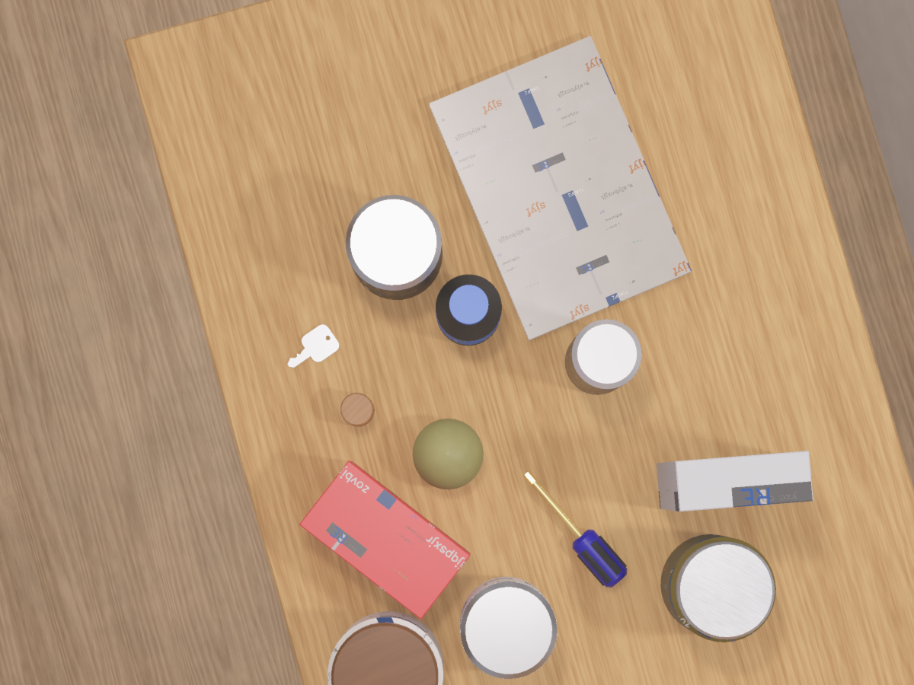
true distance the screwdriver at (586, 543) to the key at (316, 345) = 0.27 m.
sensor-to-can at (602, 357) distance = 1.91 m.
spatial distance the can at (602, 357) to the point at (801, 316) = 0.22 m.
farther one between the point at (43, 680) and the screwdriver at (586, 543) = The point at (43, 680).
